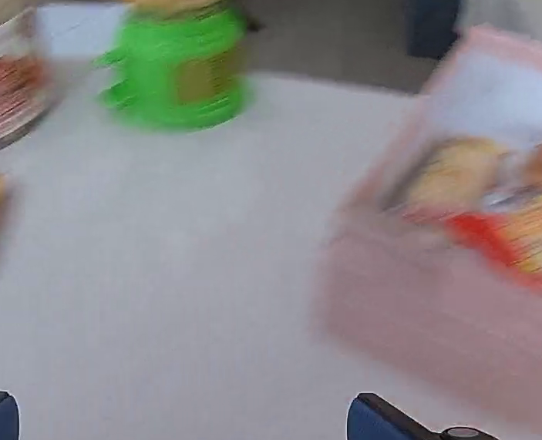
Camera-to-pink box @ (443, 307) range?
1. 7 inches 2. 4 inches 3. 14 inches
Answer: 1.
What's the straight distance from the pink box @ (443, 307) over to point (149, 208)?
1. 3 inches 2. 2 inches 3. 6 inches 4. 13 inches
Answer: 3.
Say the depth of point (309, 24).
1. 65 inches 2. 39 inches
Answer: 1.
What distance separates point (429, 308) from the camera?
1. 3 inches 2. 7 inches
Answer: 2.
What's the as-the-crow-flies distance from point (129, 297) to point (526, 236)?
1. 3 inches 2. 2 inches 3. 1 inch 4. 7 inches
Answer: 4.
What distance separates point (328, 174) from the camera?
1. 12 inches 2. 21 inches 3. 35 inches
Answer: 1.
